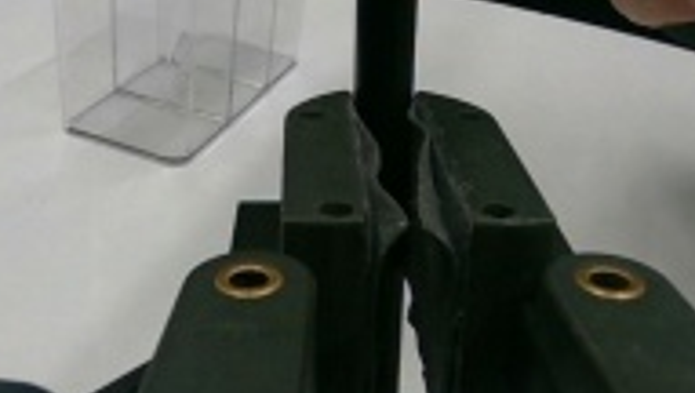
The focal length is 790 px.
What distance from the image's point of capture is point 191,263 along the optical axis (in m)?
0.271

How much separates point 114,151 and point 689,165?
0.872 feet

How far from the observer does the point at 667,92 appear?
17.97 inches

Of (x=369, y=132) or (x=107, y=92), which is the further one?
(x=107, y=92)

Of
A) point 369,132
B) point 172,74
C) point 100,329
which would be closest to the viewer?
point 369,132

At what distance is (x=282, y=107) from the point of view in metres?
0.379

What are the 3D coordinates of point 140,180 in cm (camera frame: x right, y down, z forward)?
(-8.2, -0.6, 31.0)

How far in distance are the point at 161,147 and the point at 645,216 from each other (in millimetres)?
205

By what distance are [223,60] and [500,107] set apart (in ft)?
0.507

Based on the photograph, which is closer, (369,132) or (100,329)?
(369,132)

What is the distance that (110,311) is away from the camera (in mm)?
246

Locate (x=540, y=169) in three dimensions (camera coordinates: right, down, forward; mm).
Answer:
(87, -12, 360)

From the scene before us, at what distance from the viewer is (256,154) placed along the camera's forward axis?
33.9cm

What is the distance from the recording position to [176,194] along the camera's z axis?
0.306 m

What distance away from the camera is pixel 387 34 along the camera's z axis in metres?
0.091

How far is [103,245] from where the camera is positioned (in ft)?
0.894

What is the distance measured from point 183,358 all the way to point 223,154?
0.279 metres

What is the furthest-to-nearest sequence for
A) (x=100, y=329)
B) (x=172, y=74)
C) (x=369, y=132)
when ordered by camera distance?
(x=172, y=74)
(x=100, y=329)
(x=369, y=132)

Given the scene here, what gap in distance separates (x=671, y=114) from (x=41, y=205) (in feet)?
1.064

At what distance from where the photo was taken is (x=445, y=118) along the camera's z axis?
0.093m

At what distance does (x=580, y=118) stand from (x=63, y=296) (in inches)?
10.84

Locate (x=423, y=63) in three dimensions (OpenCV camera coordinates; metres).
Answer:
(0.043, -0.075, 0.447)

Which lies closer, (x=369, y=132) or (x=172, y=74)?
(x=369, y=132)
